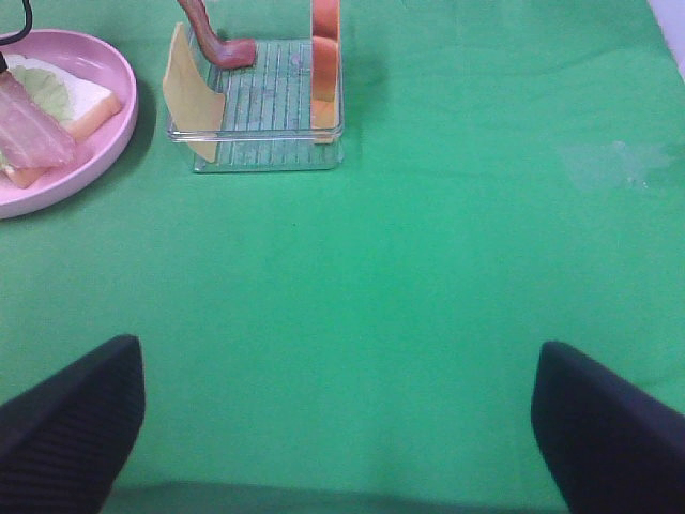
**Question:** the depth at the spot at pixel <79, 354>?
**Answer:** Approximately 13.5 inches.

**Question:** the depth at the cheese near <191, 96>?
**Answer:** Approximately 16.6 inches.

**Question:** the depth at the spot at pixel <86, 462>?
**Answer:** Approximately 3.7 inches.

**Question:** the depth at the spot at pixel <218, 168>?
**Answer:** Approximately 16.8 inches.

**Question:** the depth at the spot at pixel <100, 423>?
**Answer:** Approximately 3.9 inches.

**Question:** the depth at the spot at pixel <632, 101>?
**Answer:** Approximately 18.4 inches.

